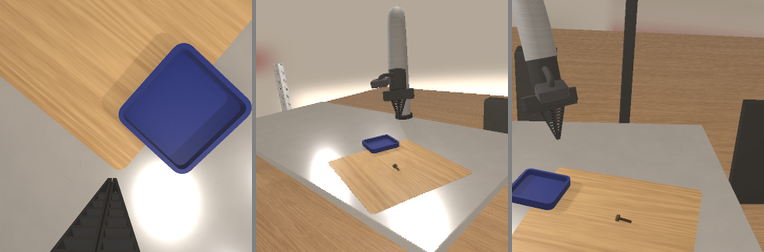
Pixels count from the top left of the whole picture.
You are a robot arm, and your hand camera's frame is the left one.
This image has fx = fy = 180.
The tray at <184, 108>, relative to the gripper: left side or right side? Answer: That's right.
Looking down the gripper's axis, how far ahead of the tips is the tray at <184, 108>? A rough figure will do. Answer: Around 10 centimeters to go.
